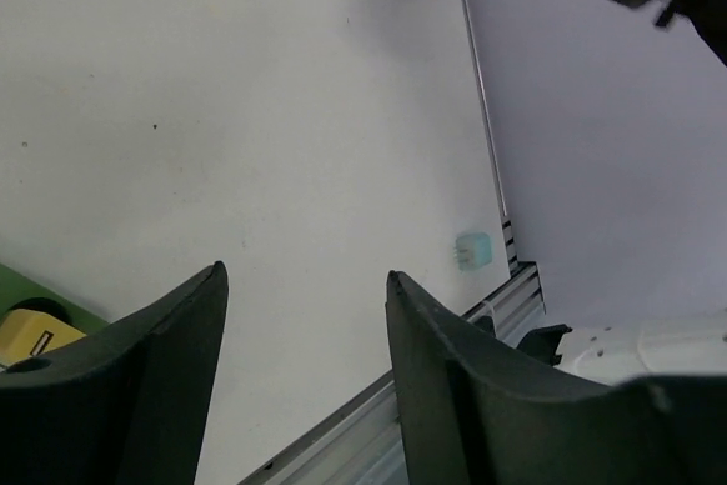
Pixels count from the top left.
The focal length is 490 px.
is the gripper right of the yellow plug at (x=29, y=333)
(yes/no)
Yes

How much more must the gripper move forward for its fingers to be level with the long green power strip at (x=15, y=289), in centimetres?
About 5.4cm.

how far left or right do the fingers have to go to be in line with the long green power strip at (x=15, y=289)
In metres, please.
Just about 0.162m left.

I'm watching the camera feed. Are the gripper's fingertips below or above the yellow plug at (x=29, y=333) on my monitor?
In the photo, the gripper's fingertips are above the yellow plug at (x=29, y=333).

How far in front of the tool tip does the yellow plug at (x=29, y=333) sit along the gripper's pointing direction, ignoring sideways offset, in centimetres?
1.8cm in the pointing direction.

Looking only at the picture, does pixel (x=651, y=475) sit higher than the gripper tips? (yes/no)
No.

